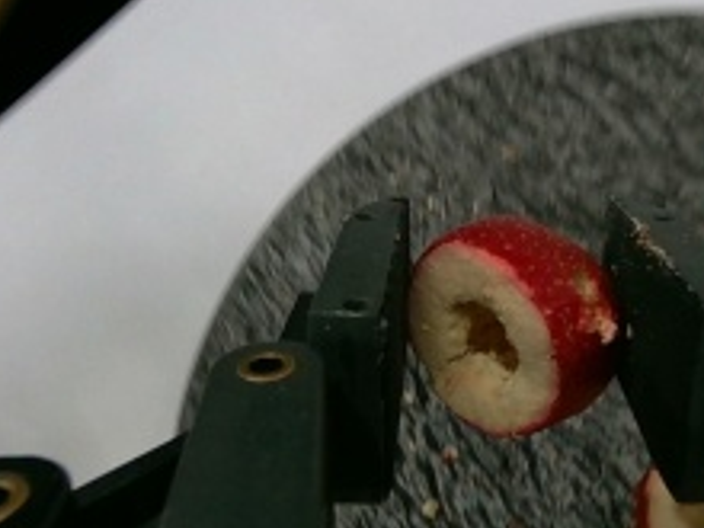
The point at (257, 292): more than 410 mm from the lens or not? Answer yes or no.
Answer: no
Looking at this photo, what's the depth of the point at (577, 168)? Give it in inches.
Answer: The point at (577, 168) sits about 7.3 in away.
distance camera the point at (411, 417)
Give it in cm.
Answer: Around 17.6 cm.
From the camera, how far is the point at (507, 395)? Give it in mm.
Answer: Around 90 mm.
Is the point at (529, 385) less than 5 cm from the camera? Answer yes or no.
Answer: no
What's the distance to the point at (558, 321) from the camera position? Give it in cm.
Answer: That's 8.3 cm.
